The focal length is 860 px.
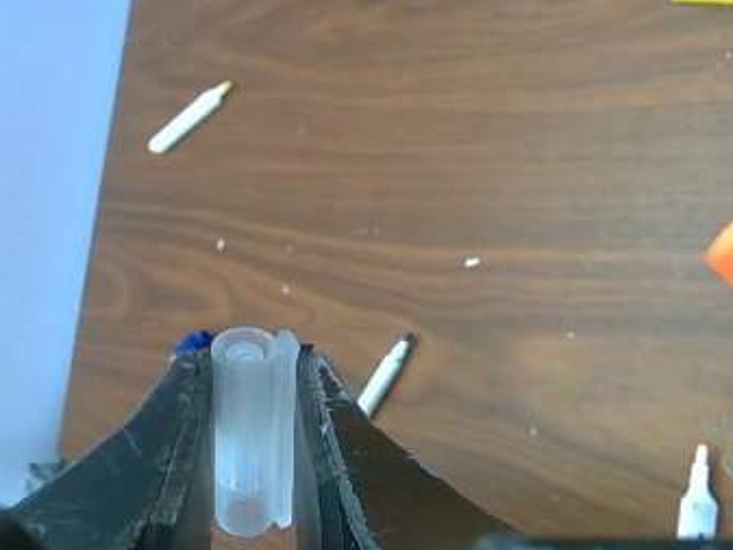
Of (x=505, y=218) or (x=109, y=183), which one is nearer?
(x=505, y=218)

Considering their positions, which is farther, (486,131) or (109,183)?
(109,183)

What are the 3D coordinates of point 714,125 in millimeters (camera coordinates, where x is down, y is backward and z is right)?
(-59, -353, 136)

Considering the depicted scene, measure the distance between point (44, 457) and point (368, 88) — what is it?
0.52m

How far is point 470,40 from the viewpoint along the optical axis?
0.45m

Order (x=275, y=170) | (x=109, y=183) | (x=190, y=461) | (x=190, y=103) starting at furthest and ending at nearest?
(x=109, y=183), (x=190, y=103), (x=275, y=170), (x=190, y=461)

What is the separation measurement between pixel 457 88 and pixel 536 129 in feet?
0.20

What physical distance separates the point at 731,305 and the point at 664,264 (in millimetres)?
32

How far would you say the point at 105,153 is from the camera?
2.574 feet

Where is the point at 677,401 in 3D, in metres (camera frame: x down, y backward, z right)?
(0.049, -0.351, 0.121)

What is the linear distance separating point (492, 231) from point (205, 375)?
0.32 m

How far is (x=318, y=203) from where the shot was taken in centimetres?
53.1

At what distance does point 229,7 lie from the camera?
64.0 cm

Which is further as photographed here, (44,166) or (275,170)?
(44,166)

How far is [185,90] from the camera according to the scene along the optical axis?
2.203 ft

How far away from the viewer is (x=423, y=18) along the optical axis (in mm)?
481

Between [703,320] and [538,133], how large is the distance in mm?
119

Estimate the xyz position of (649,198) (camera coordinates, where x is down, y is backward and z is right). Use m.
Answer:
(-0.032, -0.370, 0.116)

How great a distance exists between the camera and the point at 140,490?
0.08 meters

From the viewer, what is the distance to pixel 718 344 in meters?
0.34

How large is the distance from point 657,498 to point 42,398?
24.32 inches

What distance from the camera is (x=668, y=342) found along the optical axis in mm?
356

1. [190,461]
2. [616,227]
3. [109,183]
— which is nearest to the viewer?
[190,461]
